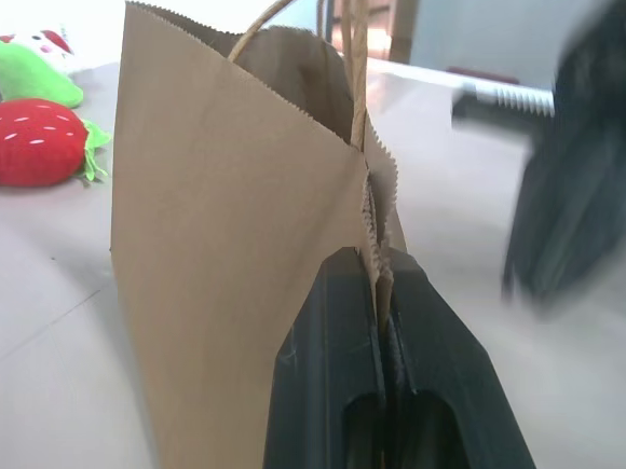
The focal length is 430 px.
Query: how far the surface at column 136, row 431 from the surface at column 132, row 23
Result: about 17.5 centimetres
Query: How much distance separates the camera from the surface at column 136, row 431?
Result: about 18.0 centimetres
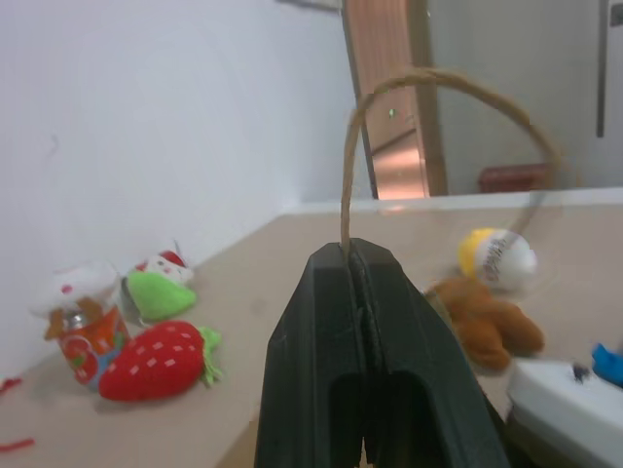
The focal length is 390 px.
Query: how far the surface at column 219, row 25 from the surface at column 248, row 180
Result: about 33.4 centimetres
Query: How much distance separates the camera from the surface at column 227, row 63?
Result: about 83.1 centimetres
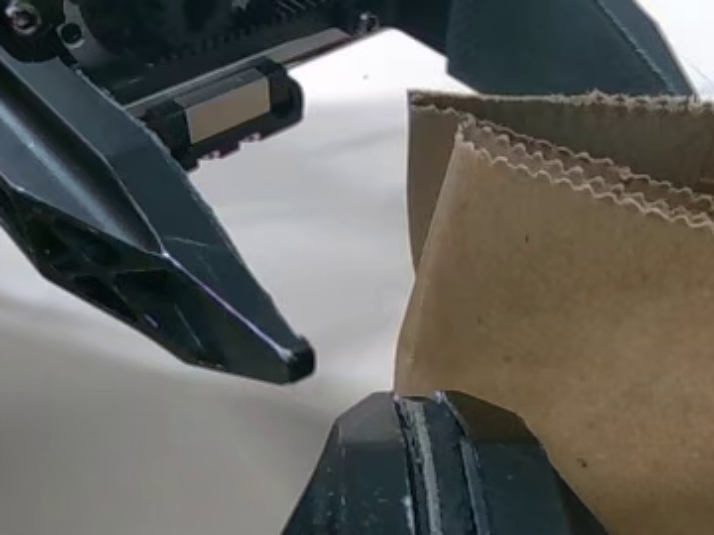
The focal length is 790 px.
Query: how far the surface at column 58, row 205 from the surface at column 94, row 119
Result: about 1.2 centimetres
Query: How much distance separates the camera from the surface at column 685, row 218?
Result: about 7.7 centimetres
